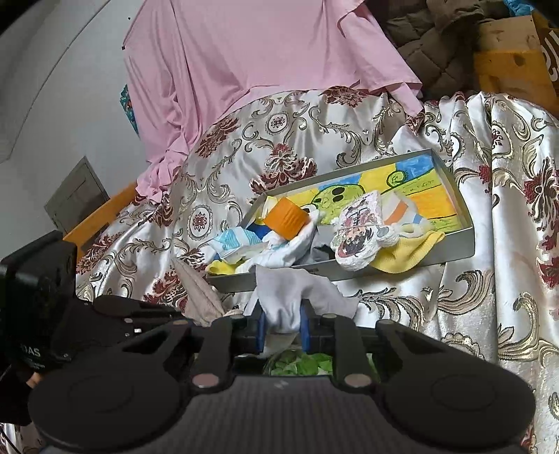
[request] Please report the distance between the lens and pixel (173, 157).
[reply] 35.3 in
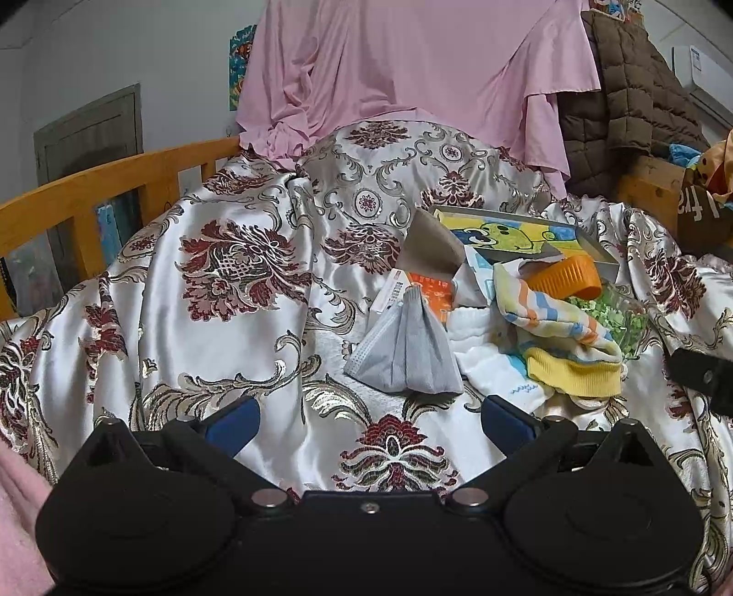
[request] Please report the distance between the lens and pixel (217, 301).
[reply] 11.4 in
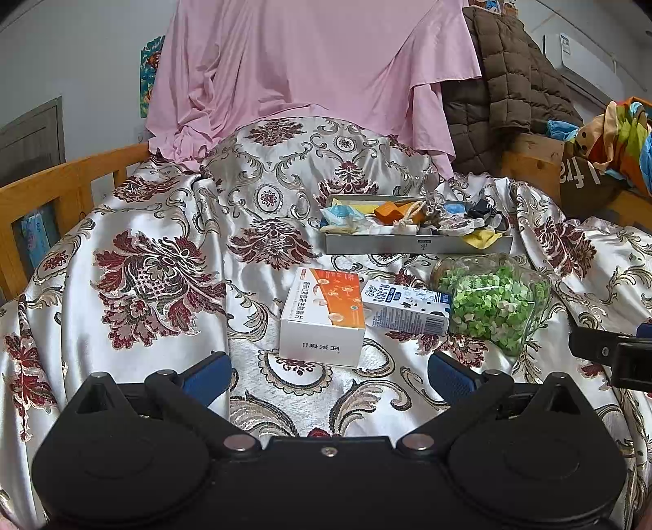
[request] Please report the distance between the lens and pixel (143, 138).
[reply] 40.6 in
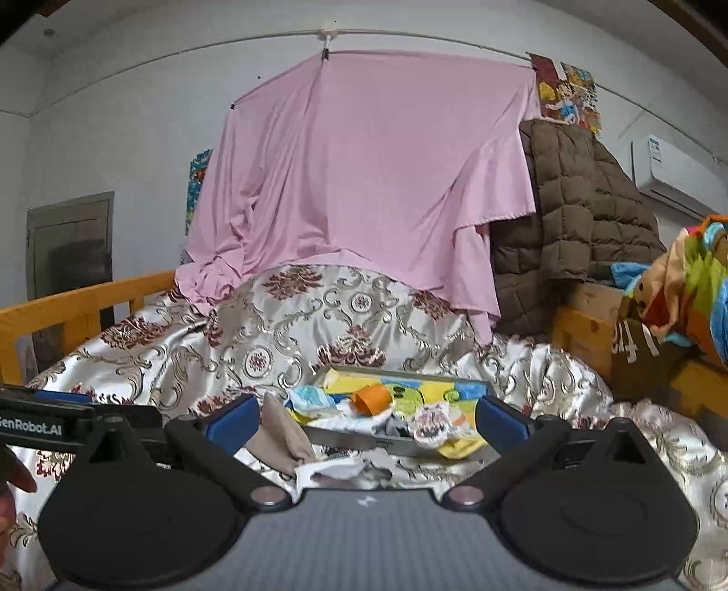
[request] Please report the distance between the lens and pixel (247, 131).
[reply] 45.6 in
